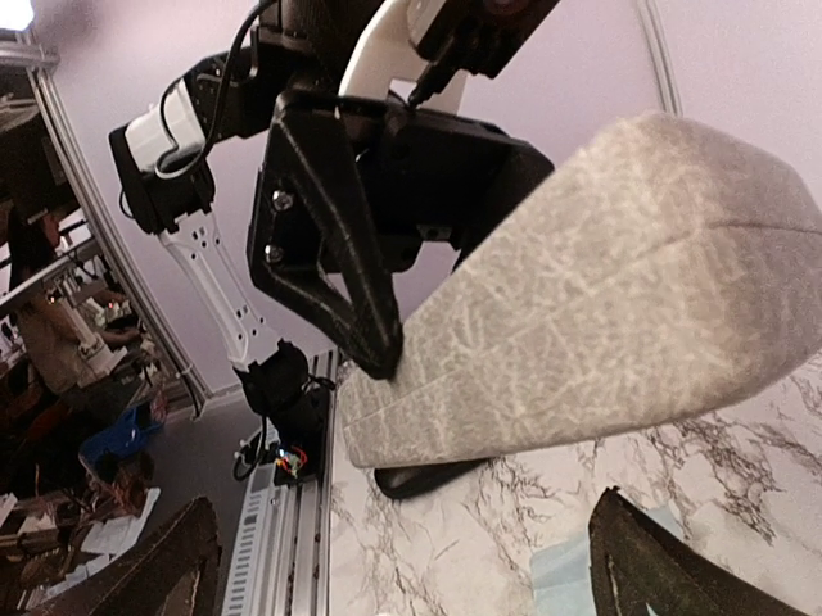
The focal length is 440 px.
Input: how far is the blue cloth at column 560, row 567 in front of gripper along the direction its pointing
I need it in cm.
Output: Still 12.1 cm.
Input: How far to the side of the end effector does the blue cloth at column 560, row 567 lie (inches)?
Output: 5.3 in right, approximately.
